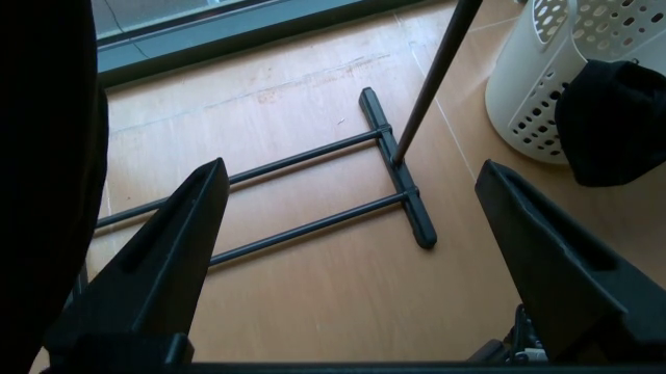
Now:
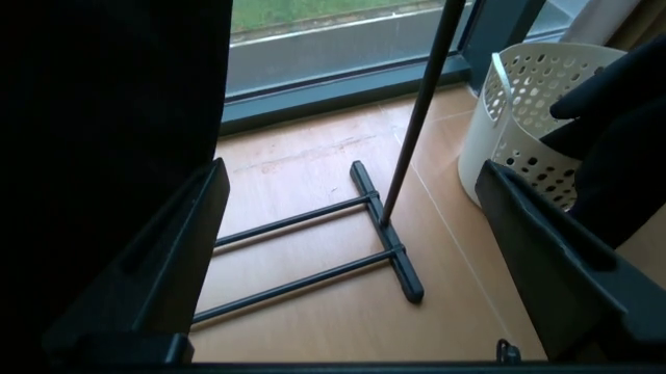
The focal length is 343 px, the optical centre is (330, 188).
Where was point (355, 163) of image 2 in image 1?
[365, 90]
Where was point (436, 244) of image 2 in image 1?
[454, 184]
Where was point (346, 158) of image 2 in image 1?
[354, 83]
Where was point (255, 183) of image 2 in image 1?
[252, 115]
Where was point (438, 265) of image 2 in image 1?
[455, 207]
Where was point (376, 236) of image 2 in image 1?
[387, 176]
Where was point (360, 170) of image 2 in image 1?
[371, 99]
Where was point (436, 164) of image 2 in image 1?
[460, 90]
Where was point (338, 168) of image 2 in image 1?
[346, 96]
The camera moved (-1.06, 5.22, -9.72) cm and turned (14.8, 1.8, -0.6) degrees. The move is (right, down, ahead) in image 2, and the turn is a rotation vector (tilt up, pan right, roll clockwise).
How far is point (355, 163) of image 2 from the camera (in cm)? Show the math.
Same point in image 1: (365, 90)
Lens distortion: small
Without the rotation = (365, 90) rotated by (-14.8, -1.8, 0.6) degrees = (353, 182)
Shift in y = 182 − 163 = 19 px
Pixels from centre = 182 − 188 = -6 px
Depth = (focal length × move down − pixels from centre × move ahead) / shift = (343 × 5.22 − (-6) × (-9.72)) / 19 = (1790.46 − 58.32) / 19 = 1732.14 / 19 = 91.2 cm
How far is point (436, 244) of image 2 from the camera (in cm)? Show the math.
Same point in image 1: (454, 184)
Lens distortion: small
Without the rotation = (454, 184) rotated by (-14.8, -1.8, 0.6) degrees = (445, 275)
Shift in y = 275 − 244 = 31 px
Pixels from centre = 275 − 188 = 87 px
Depth = (focal length × move down − pixels from centre × move ahead) / shift = (343 × 5.22 − 87 × (-9.72)) / 31 = (1790.46 − (-845.64)) / 31 = 2636.1 / 31 = 85.0 cm
